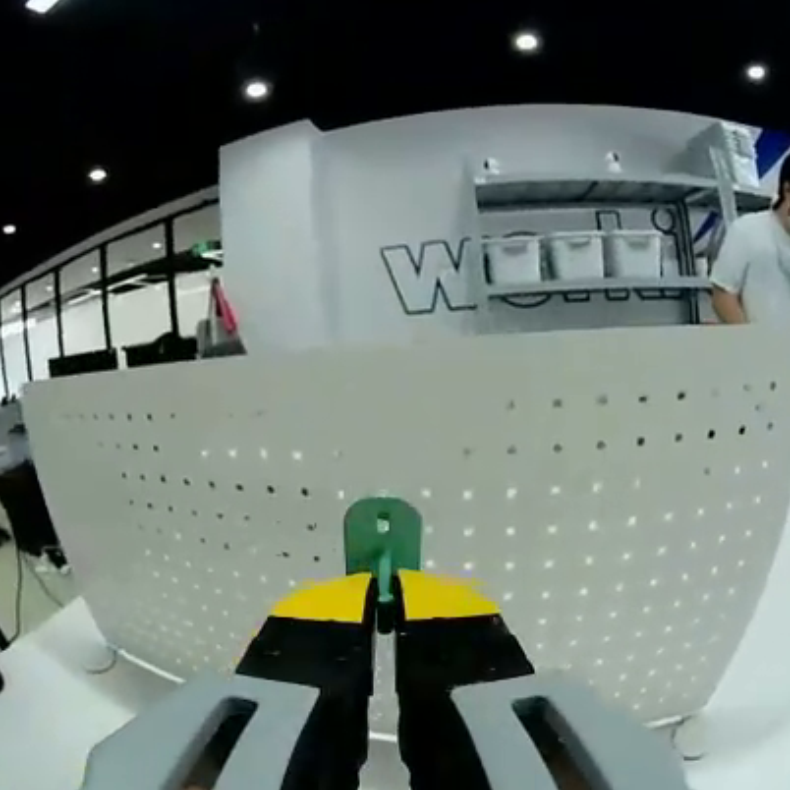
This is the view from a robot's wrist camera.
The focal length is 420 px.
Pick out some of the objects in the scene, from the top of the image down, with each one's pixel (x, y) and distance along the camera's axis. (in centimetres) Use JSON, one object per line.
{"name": "metal shelf", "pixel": [498, 193], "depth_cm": 202.5}
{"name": "white storage bin", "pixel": [627, 252], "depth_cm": 177.6}
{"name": "white storage bin", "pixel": [574, 256], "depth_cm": 188.7}
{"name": "white storage bin", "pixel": [515, 260], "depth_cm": 198.6}
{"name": "black monitor", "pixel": [103, 360], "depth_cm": 243.4}

